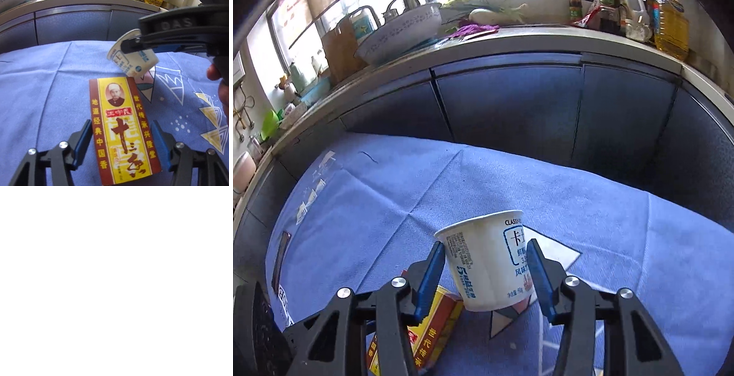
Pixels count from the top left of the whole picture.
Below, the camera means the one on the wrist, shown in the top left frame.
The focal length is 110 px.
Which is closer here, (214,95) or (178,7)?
(214,95)

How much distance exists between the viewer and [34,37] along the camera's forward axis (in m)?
0.369

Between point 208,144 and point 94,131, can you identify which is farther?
point 208,144

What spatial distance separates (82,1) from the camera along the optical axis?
0.373 metres

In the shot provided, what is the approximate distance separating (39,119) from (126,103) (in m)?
0.115

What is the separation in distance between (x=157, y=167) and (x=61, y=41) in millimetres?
578

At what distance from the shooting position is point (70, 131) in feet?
0.407

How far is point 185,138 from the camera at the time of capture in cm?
13.4

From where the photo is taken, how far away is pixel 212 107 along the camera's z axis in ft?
0.526

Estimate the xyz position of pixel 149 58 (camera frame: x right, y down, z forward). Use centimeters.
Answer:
(4.8, -4.9, 15.2)

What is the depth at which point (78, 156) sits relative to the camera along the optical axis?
0.231ft

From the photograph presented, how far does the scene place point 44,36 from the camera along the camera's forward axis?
1.308ft

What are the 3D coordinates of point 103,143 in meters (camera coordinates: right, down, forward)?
(-0.010, 0.046, 0.097)

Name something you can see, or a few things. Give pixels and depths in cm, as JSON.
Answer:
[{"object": "blue cloth", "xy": [27, 99], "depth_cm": 14.0}, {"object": "cup", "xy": [134, 61], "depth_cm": 15.3}]

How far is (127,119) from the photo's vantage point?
114mm

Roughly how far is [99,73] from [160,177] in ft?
0.602

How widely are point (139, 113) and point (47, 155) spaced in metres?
0.098

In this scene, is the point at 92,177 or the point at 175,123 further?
the point at 175,123
